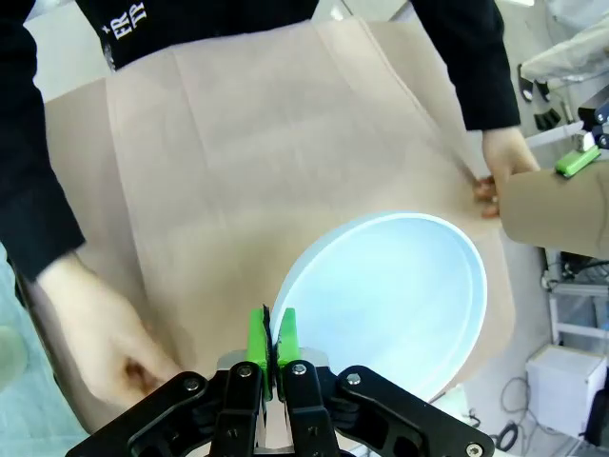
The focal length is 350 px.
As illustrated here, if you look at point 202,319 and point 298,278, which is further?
point 202,319

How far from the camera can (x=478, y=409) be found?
61.25 inches

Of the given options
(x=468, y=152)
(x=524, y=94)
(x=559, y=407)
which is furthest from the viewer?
(x=524, y=94)

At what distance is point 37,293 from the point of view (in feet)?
1.109

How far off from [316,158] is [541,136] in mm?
1674

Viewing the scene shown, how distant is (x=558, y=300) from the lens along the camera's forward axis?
174.0 centimetres

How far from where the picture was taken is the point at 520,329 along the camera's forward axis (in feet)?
5.420

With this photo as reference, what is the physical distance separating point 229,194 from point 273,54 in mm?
207

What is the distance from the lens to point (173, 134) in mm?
392

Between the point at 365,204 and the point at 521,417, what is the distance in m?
2.185

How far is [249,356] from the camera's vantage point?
0.381 feet

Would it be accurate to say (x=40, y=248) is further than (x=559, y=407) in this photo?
No

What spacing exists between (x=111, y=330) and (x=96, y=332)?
0.043 ft

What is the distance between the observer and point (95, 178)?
1.199ft

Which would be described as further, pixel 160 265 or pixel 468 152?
pixel 468 152

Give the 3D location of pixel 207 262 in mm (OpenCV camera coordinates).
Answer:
(-104, 31, 393)

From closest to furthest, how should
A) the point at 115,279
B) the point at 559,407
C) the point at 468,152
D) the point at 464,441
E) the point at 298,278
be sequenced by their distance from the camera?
the point at 464,441 < the point at 298,278 < the point at 115,279 < the point at 468,152 < the point at 559,407

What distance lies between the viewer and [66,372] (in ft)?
1.123

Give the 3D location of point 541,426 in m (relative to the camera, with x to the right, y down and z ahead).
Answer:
(1.730, 1.347, 1.735)

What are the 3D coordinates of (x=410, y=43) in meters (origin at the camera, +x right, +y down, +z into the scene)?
(0.187, -0.318, 0.491)

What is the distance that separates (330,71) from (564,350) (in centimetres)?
212.7

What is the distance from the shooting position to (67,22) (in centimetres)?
108.9
